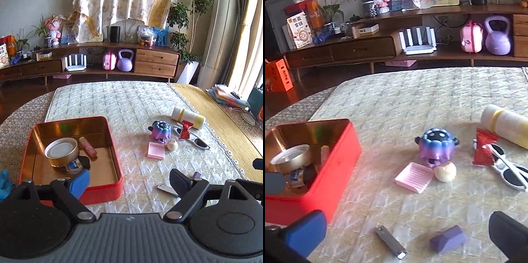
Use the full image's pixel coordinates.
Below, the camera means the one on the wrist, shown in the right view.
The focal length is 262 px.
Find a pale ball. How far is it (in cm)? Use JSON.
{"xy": [445, 173], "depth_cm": 34.7}
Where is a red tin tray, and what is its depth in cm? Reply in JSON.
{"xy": [330, 194], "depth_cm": 34.5}
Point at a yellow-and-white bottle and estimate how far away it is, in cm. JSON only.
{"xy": [513, 125], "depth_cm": 37.3}
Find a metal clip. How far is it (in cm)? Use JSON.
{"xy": [391, 241], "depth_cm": 29.2}
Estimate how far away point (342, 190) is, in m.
0.378
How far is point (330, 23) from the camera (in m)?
2.068
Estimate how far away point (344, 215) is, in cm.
34.4
